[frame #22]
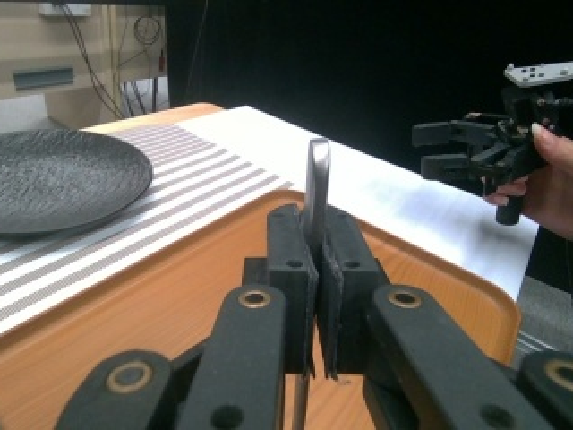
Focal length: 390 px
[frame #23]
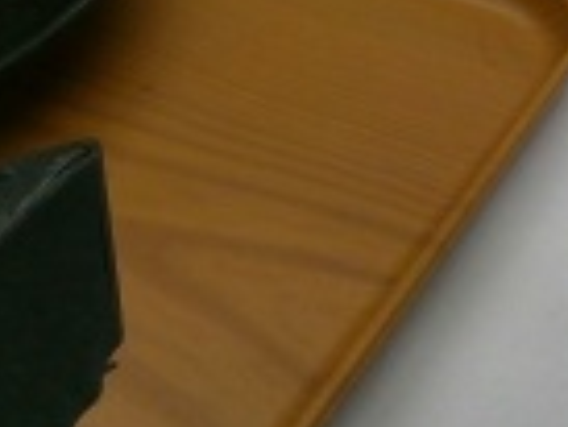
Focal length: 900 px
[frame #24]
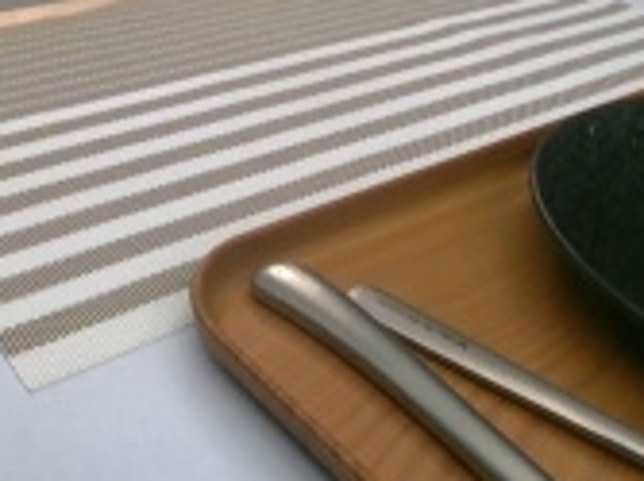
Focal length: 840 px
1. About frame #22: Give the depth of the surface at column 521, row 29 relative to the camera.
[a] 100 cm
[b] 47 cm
a
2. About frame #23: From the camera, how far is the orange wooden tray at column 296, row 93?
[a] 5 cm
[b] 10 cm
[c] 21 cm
c
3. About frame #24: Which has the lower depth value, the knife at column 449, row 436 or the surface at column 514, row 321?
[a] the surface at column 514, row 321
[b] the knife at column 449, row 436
b
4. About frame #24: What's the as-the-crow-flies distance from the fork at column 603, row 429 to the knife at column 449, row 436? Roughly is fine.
4 cm
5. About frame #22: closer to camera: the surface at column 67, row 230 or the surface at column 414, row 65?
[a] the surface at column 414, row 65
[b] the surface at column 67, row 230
b
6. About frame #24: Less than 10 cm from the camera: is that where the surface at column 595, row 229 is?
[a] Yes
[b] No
b
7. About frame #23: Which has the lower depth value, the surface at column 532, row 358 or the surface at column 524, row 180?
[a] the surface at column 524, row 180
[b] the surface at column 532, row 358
b
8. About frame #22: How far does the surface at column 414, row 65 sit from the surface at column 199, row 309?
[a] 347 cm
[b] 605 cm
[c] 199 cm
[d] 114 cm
d
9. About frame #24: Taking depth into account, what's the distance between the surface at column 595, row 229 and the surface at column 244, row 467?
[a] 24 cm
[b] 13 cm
b
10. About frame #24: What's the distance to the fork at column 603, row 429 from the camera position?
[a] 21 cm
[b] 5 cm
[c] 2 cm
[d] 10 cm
a
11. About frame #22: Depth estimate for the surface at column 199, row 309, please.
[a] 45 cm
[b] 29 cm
b
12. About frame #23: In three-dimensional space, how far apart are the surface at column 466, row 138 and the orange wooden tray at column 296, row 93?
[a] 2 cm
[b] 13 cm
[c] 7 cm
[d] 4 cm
d
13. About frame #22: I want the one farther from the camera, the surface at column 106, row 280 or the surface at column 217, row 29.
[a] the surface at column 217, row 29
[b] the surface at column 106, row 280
a
